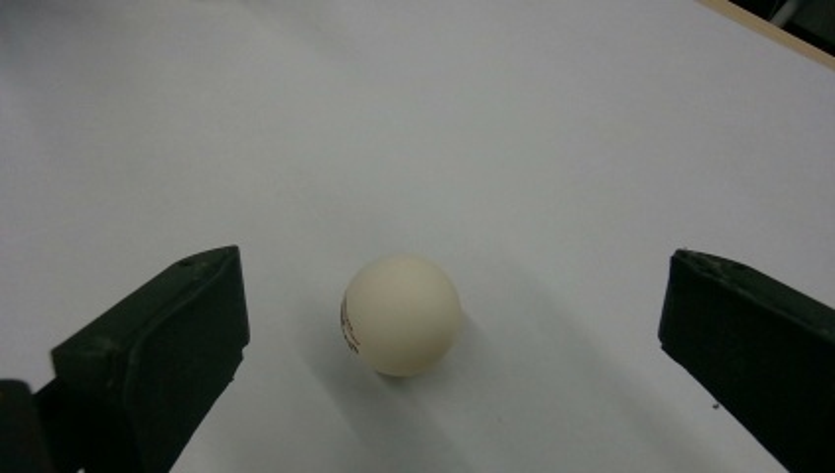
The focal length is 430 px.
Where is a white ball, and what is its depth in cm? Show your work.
Location: (400, 304)
Endpoints: (359, 272), (442, 354)
Span in pixels = √((442 - 359)² + (354 - 272)²) = 117 px
Real span ≈ 3.6 cm
Depth = focal length · real span / span in pixels = 430 · 3.6 / 117 = 13.2 cm
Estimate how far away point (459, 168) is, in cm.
21.1
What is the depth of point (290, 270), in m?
0.168
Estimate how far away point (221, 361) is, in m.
0.077
